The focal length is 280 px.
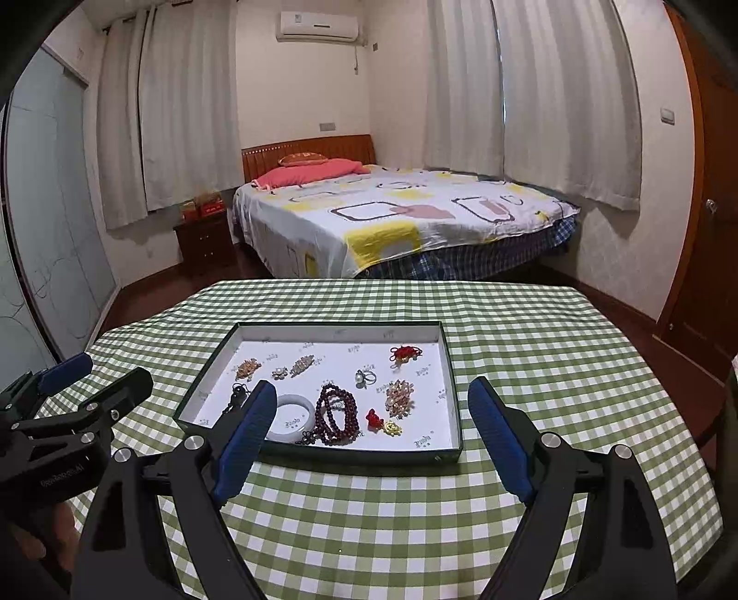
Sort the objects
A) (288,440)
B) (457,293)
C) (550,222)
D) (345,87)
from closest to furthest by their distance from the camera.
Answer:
(288,440), (457,293), (550,222), (345,87)

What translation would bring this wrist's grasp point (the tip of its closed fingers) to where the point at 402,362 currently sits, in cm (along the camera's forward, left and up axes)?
(25.6, -4.1, -3.7)

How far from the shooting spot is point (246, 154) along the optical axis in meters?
2.071

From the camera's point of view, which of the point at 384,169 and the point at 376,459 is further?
the point at 384,169

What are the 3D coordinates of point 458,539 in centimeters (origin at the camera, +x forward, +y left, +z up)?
(17.8, -7.5, -20.2)

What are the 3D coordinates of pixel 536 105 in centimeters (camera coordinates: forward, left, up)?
(112.3, -96.3, 119.6)

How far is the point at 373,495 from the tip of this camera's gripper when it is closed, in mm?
171

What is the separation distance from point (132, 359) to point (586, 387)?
0.784 m

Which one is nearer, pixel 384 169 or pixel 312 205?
pixel 312 205

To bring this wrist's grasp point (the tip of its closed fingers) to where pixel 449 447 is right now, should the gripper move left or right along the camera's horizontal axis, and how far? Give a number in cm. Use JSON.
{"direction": "right", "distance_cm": 8.0}

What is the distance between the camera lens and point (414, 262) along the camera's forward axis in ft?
2.521

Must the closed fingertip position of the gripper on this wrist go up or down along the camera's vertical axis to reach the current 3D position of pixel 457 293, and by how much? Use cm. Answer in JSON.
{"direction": "up", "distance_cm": 7.0}

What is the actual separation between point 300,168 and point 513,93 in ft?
5.554

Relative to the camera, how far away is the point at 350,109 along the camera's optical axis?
8.023 feet

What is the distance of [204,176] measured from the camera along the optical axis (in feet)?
6.259

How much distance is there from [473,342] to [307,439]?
0.276 m

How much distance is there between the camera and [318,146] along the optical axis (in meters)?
2.406

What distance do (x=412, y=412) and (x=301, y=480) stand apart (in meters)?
0.146

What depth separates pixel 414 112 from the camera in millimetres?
2050

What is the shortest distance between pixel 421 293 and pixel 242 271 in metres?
1.826

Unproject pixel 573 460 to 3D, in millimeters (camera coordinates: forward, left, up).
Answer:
(60, -61, -46)

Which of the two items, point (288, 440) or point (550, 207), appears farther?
point (550, 207)

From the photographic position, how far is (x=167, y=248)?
201.8 cm

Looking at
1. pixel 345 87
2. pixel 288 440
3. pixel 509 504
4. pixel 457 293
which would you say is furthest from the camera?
pixel 345 87

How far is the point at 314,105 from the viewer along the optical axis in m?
2.244

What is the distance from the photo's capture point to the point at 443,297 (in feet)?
1.848

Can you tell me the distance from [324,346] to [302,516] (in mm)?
257
